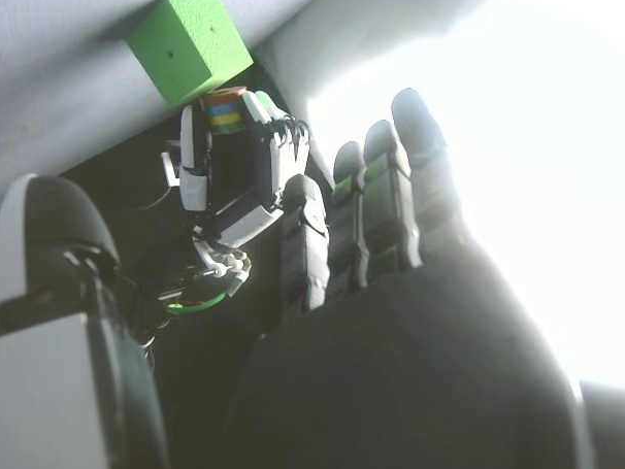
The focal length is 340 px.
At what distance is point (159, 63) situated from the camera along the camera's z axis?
11.20 inches

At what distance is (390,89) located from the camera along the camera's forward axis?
50.8 cm

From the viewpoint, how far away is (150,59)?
287 mm

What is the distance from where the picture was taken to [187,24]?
261 mm
